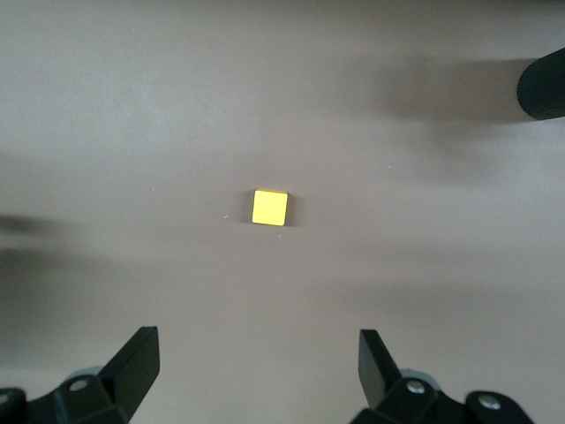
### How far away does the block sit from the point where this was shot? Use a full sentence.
The depth of the block is 52.5cm.

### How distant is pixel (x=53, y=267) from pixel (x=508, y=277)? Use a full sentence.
The distance separating pixel (x=508, y=277) and pixel (x=53, y=267) is roughly 79.2cm.

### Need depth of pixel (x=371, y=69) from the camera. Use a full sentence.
The camera is separated from pixel (x=371, y=69) by 53.7cm.

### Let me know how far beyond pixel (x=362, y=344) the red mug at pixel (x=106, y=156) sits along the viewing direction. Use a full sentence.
This photo doesn't show any red mug.

